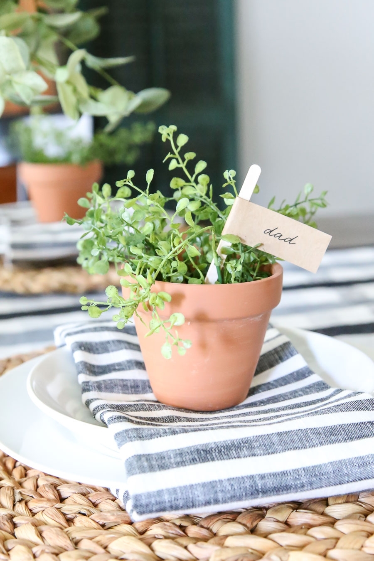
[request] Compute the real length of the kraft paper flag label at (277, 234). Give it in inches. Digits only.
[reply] 2.6
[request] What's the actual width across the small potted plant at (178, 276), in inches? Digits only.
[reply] 6.7
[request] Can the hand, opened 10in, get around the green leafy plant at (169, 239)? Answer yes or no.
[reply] yes
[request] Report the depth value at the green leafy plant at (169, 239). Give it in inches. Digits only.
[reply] 21.8
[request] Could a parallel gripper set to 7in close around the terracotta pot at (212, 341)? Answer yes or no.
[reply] yes
